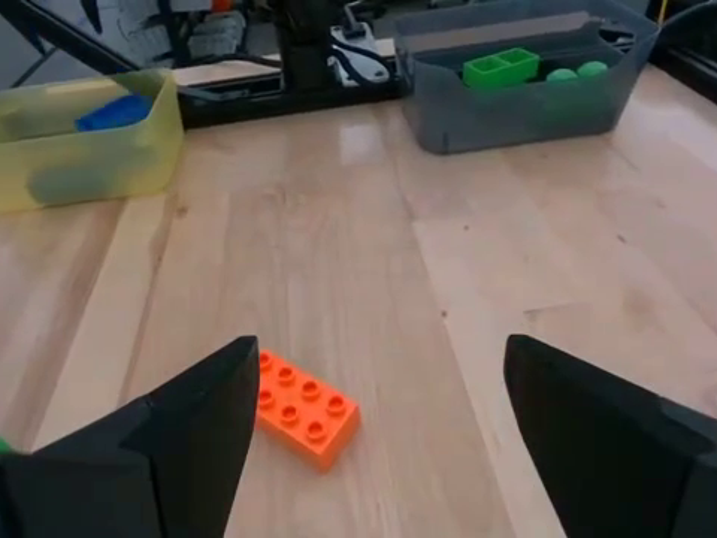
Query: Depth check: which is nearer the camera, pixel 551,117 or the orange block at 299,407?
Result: Pretty sure it's the orange block at 299,407.
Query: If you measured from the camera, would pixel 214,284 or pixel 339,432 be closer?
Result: It looks like pixel 339,432 is nearer.
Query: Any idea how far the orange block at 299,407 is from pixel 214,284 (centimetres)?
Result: Around 12.9 centimetres, point to point.
